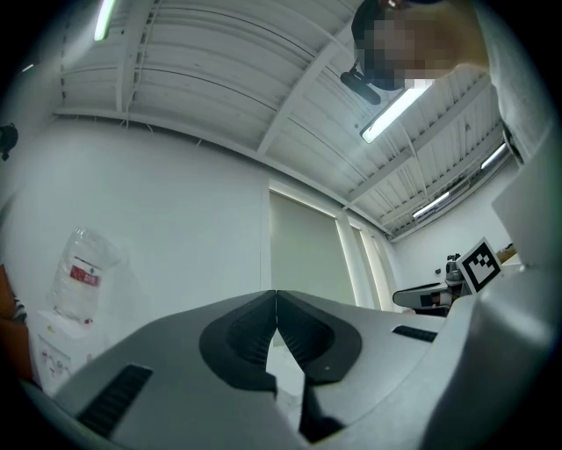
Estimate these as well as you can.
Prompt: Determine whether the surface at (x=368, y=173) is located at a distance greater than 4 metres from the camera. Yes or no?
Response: no

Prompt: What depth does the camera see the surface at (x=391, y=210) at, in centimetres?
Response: roughly 317.3 centimetres

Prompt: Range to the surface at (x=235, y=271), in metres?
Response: roughly 0.879 metres

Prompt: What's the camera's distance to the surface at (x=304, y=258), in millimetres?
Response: roughly 1564 millimetres

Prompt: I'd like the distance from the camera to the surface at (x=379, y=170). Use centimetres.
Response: roughly 202.6 centimetres

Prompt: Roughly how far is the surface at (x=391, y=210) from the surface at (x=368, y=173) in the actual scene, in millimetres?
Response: roughly 1974 millimetres

